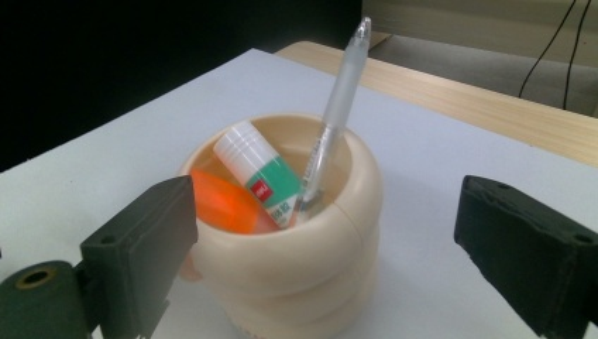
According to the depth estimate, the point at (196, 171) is 0.15 m from the camera.
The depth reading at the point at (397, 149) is 0.28 m.
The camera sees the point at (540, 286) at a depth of 0.07 m.
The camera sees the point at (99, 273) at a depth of 0.06 m.
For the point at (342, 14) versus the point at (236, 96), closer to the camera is the point at (236, 96).
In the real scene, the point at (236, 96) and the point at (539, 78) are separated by 1.61 m, point to point.
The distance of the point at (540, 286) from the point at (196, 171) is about 0.14 m.
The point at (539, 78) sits 1.41 m from the camera.
